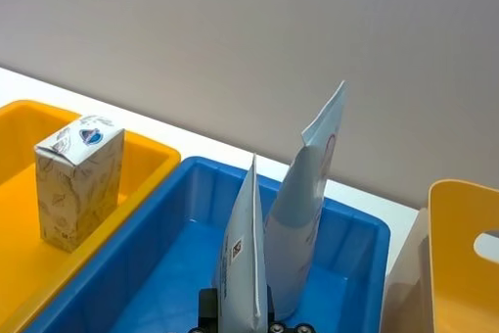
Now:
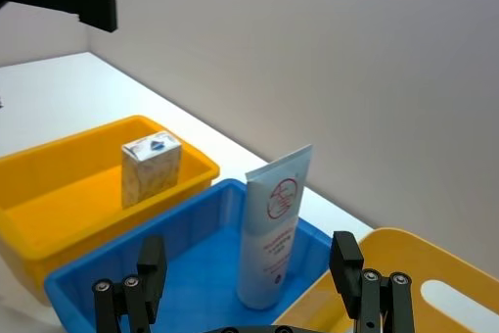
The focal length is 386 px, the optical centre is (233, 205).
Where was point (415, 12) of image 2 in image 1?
out of view
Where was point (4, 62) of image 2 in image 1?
out of view
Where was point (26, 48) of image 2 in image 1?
out of view
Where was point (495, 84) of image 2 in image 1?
out of view
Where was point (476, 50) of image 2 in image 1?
out of view
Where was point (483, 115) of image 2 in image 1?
out of view
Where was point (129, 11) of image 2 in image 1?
out of view
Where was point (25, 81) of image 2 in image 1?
out of view
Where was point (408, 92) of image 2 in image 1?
out of view
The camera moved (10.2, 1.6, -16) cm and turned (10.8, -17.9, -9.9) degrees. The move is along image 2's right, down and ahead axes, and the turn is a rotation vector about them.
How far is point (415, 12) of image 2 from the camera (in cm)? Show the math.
In image 1: out of view, so can't triangulate
Depth by eye ≈ 37.2 cm
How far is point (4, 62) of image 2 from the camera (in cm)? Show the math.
In image 1: out of view, so can't triangulate
Depth by eye ≈ 77.1 cm
